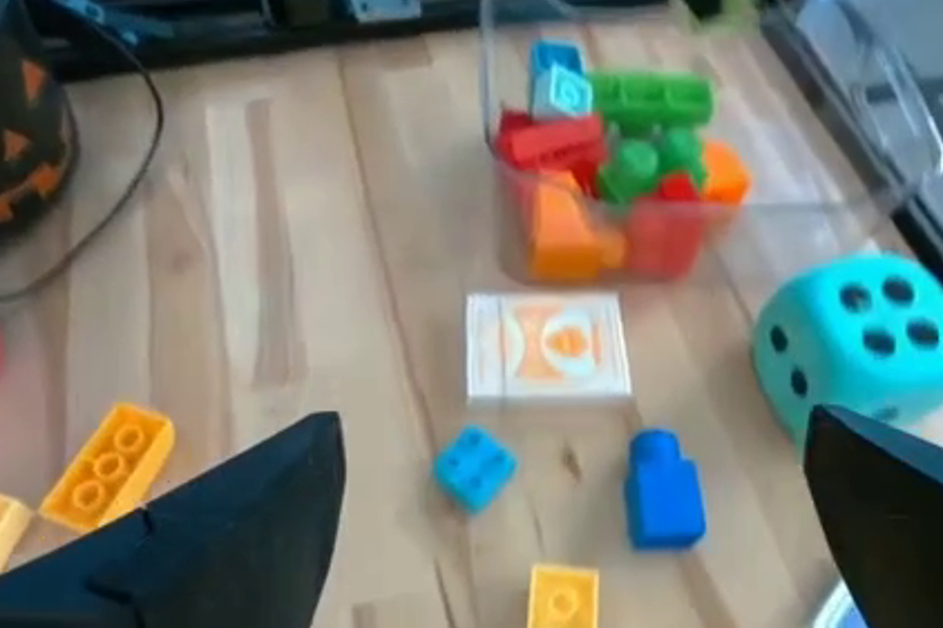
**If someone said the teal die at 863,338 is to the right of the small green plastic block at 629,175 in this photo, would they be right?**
Yes

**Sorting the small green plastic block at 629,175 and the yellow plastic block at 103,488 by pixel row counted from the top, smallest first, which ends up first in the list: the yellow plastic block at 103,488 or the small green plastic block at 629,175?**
The small green plastic block

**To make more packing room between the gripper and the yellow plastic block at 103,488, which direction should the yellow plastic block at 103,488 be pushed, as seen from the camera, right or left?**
Left

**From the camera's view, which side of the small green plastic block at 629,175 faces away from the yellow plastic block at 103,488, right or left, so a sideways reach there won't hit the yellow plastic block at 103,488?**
Right

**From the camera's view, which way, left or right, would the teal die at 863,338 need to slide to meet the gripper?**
Left

